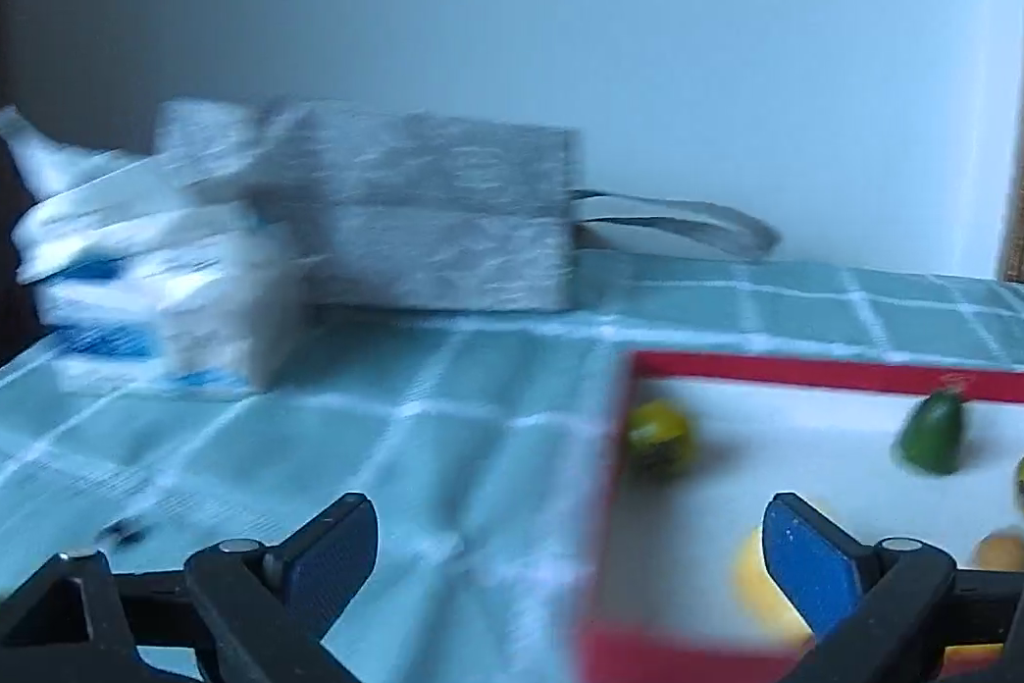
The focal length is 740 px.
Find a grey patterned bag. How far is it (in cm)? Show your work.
Location: (396, 208)
Endpoints: (452, 309), (474, 119)
Size in pixels = √((474 - 452)² + (309 - 119)²) = 191 px
Real size ≈ 12.0 cm
Distance from the camera = focal length · real size / size in pixels = 740 · 12.0 / 191 = 46.5 cm
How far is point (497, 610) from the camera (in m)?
0.241
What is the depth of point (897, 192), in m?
0.717
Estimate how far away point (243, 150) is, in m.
0.439
